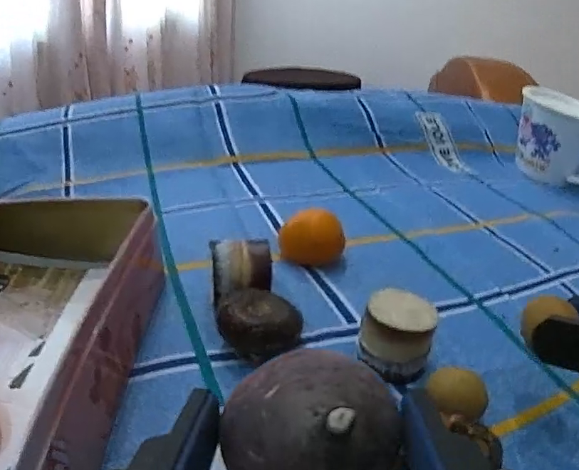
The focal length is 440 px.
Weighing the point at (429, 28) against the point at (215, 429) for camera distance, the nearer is the point at (215, 429).
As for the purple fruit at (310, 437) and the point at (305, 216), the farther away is the point at (305, 216).
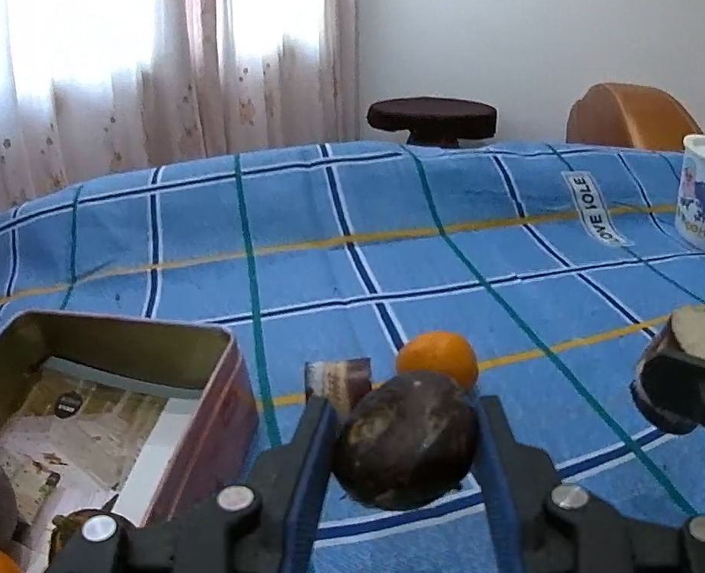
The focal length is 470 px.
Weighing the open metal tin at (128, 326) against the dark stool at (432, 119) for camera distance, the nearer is the open metal tin.
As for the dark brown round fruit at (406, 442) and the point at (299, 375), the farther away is the point at (299, 375).
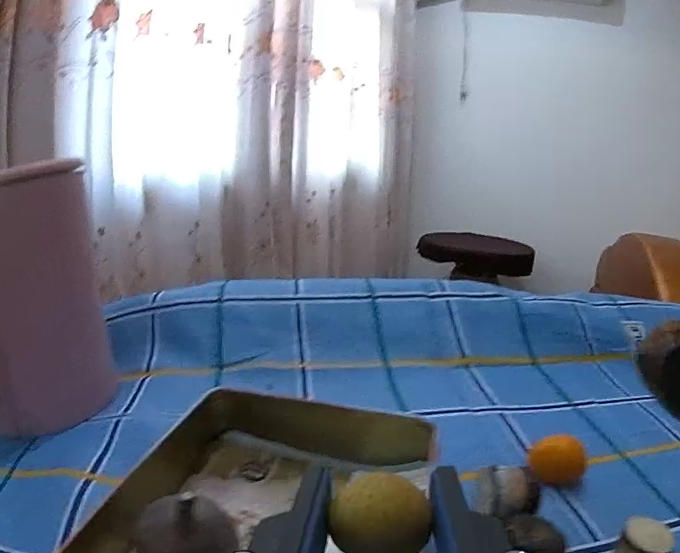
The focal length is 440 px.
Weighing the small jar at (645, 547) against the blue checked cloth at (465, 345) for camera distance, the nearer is the small jar.
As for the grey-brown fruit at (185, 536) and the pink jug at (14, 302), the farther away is the pink jug.
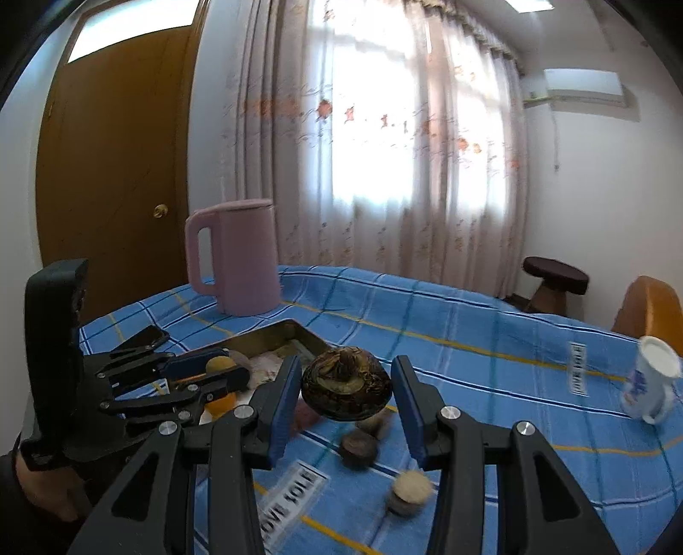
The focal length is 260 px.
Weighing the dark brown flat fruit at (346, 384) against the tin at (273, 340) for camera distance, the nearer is the dark brown flat fruit.
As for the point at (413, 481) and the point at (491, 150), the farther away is the point at (491, 150).
